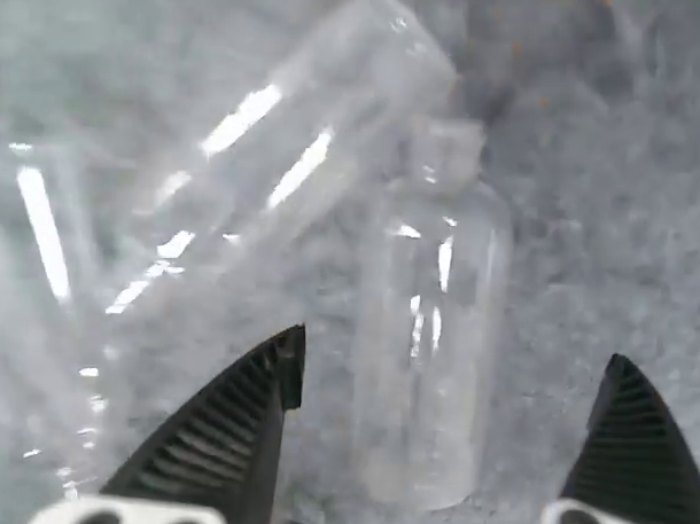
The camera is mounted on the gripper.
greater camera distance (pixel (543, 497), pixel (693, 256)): pixel (543, 497)
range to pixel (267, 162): 16.4 centimeters
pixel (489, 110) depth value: 15.5 centimeters
